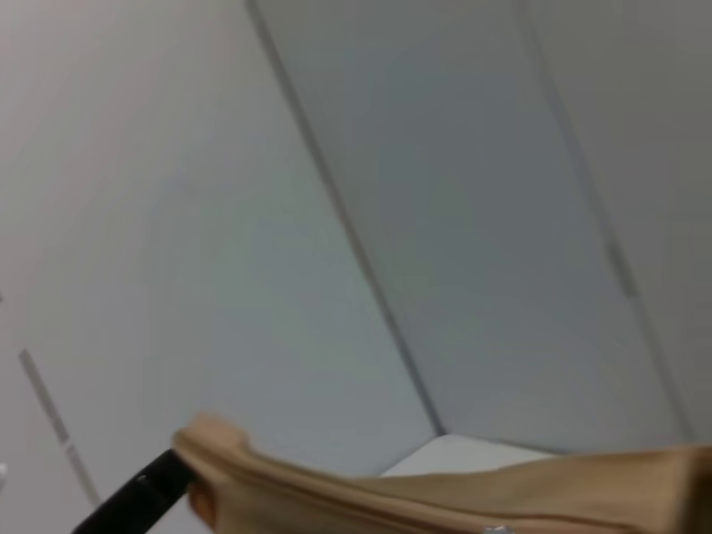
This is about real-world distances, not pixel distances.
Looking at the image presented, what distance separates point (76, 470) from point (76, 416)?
4.8 cm

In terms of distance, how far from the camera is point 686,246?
18.76 inches

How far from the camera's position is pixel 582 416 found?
625mm

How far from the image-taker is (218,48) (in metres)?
0.706

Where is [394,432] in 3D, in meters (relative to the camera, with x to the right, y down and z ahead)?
(0.036, 0.193, 0.795)

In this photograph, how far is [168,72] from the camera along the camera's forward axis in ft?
2.228

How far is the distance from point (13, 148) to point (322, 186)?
30.7 cm

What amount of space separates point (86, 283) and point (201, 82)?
9.17 inches

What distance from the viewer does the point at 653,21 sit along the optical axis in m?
0.431

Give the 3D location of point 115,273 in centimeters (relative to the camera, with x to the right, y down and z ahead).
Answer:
(-23.7, 0.4, 64.6)

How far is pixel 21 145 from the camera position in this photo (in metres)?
0.610

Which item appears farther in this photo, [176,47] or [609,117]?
[176,47]

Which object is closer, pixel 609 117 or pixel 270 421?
pixel 609 117

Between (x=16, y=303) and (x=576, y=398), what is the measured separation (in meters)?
0.512

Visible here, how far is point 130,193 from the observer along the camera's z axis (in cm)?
65.6

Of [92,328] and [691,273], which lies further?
[92,328]

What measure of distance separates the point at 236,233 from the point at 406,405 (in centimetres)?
29.1

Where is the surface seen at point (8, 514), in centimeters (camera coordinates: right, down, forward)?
(-31.0, 21.5, 59.3)

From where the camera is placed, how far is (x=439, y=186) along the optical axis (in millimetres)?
646

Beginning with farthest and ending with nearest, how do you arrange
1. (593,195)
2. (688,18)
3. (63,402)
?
(63,402), (593,195), (688,18)

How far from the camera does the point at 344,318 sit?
2.522ft

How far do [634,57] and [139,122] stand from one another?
0.451m

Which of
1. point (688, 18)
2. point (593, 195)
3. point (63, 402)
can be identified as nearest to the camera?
point (688, 18)
